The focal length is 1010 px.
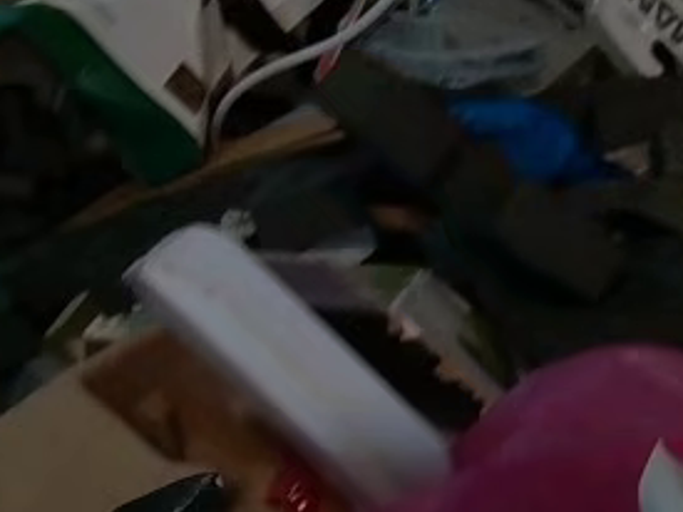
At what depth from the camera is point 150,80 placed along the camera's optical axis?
36.9 cm

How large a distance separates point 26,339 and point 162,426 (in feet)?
0.21

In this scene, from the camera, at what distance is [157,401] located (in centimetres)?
30.7

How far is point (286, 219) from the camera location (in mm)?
330

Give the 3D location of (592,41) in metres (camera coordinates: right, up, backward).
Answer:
(0.098, 0.083, -0.393)

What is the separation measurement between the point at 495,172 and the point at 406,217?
0.07m

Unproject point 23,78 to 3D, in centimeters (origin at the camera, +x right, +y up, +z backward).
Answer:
(-11.3, 6.2, -37.8)

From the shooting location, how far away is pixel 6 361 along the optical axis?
339 millimetres

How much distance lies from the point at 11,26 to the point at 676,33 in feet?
0.83

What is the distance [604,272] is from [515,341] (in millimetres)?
34

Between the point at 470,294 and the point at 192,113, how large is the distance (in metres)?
0.14

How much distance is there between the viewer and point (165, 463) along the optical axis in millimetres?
293

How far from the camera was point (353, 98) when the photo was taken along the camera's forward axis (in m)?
0.27

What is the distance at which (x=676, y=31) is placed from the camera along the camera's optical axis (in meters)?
0.41

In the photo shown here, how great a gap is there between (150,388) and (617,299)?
142mm

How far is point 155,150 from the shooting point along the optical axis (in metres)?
0.37

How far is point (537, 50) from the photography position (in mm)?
349

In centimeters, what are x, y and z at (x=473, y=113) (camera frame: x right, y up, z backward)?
(4.1, 4.4, -31.8)
